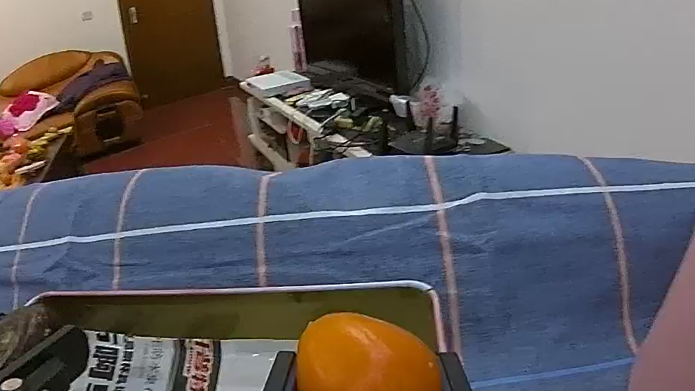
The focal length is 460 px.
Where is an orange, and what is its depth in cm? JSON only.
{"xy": [367, 378], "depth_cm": 9.7}
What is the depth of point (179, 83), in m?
3.84
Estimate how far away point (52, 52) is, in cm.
306.0
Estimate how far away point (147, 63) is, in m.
3.59
